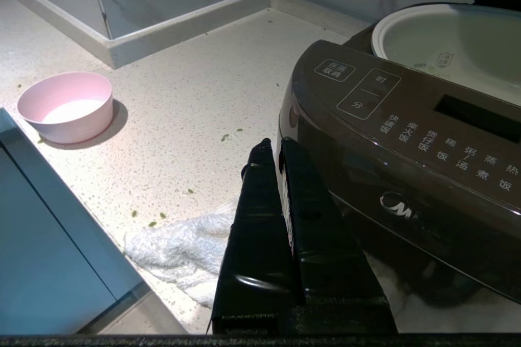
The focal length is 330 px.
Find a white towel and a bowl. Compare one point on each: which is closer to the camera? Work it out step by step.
White towel: pixel (175, 250), depth ≈ 30.2 cm
Bowl: pixel (66, 102), depth ≈ 48.5 cm
Comparison: 30.2 < 48.5
Answer: white towel
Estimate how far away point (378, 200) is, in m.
0.17
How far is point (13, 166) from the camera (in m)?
0.56
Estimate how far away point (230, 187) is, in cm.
39.5
